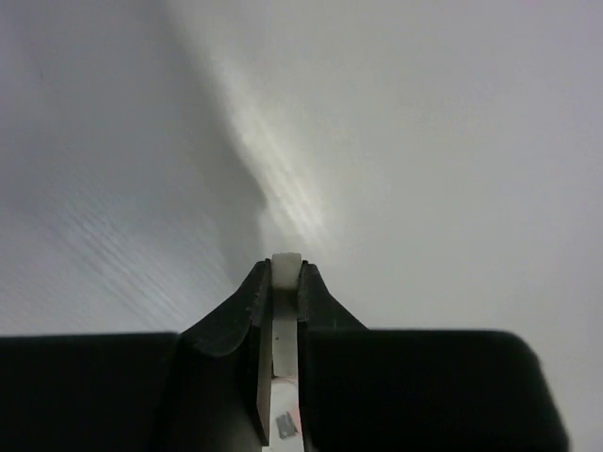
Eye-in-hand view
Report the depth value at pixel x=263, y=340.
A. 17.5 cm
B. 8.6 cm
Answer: B
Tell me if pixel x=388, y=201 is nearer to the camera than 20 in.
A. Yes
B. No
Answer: A
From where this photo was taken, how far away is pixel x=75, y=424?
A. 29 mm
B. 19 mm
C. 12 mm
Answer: A
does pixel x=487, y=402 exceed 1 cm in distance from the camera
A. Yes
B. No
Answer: A
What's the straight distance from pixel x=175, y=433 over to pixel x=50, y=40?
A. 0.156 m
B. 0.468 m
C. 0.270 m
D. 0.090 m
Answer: A
